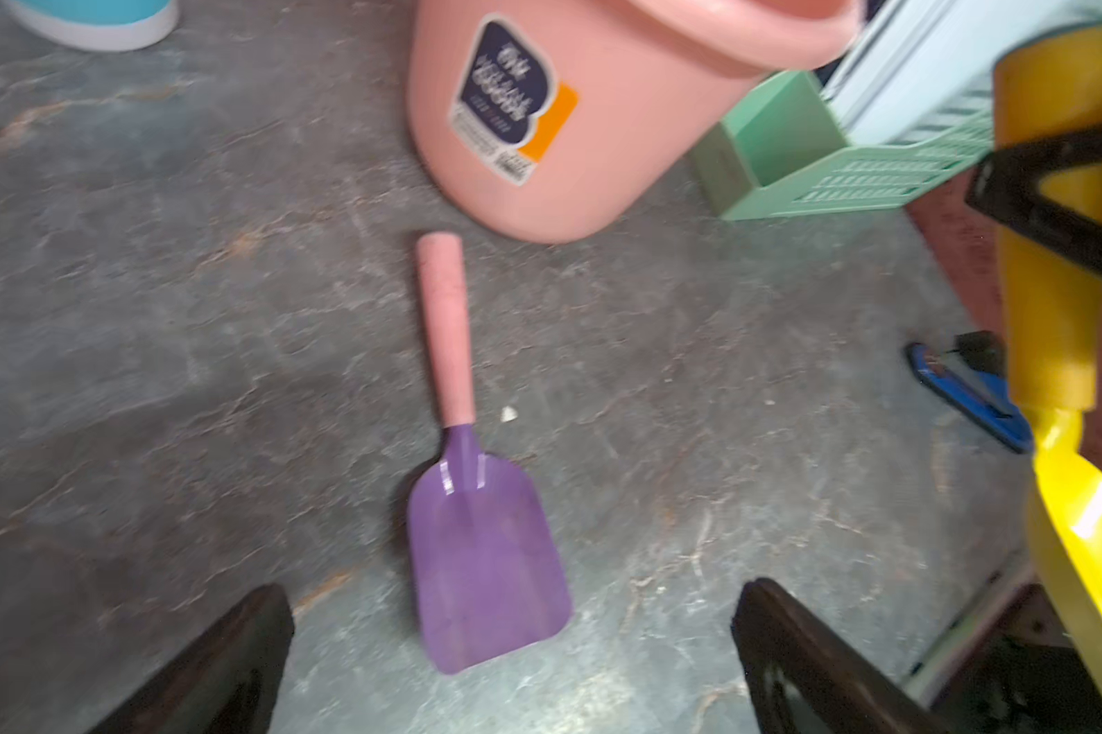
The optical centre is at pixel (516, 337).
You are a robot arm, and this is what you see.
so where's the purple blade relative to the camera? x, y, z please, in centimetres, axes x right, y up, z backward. -0.9, -11.2, -22.2
